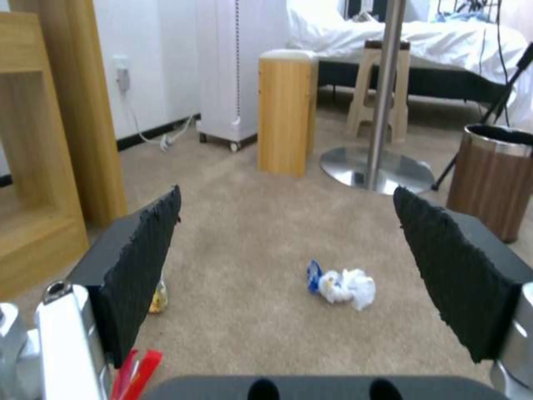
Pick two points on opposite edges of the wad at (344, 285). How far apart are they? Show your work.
True size ~ 17.7 cm
Edges: (308, 275), (375, 294)
Size in the image = sqrt((375 - 308)**2 + (294 - 275)**2) = 70 px
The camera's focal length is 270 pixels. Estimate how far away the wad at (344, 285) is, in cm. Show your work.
Depth = focal length * true size / size in the image = 270 * 17.7 / 70 = 68.3 cm
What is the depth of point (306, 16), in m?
2.400
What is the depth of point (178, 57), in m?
1.885
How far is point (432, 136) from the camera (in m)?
2.000
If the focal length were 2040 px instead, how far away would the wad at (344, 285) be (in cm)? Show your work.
Depth = focal length * true size / size in the image = 2040 * 17.7 / 70 = 515.8 cm
